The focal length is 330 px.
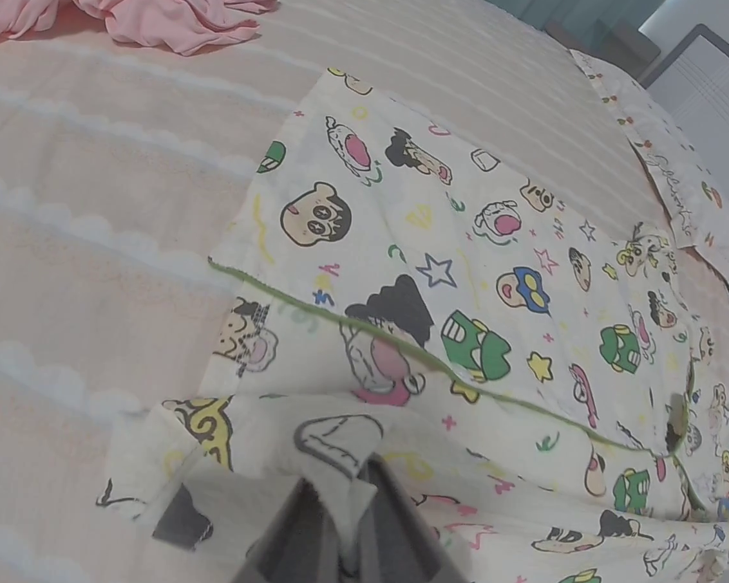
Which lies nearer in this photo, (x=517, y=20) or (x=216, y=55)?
(x=216, y=55)

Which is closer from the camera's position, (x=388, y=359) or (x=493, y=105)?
(x=388, y=359)

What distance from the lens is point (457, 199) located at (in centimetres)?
25.7

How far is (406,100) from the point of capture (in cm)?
30.2

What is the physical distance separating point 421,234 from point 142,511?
8.57 inches

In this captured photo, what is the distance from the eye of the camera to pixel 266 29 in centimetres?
28.3

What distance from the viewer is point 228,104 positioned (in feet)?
0.70

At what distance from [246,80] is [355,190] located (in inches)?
5.58

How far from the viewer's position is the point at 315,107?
0.23 metres

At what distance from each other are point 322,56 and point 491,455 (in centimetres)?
36.5

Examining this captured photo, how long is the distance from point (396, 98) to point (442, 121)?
0.05 m

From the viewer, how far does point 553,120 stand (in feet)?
1.50

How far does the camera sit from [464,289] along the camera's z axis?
218mm

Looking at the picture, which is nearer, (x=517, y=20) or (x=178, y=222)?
(x=178, y=222)

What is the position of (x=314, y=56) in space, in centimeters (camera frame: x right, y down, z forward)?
(-4.7, -23.2, 28.4)

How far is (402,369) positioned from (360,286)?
1.96 inches

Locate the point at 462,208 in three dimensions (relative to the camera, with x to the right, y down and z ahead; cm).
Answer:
(7.8, -6.5, 25.5)

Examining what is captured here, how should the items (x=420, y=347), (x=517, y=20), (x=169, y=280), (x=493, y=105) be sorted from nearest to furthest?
1. (x=169, y=280)
2. (x=420, y=347)
3. (x=493, y=105)
4. (x=517, y=20)

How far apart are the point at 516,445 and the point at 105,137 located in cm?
31.4

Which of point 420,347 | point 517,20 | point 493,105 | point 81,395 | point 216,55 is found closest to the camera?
point 81,395

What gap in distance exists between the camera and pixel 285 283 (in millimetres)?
168

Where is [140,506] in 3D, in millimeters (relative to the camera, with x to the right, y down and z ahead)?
(-87, 87, 102)

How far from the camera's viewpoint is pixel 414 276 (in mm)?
208
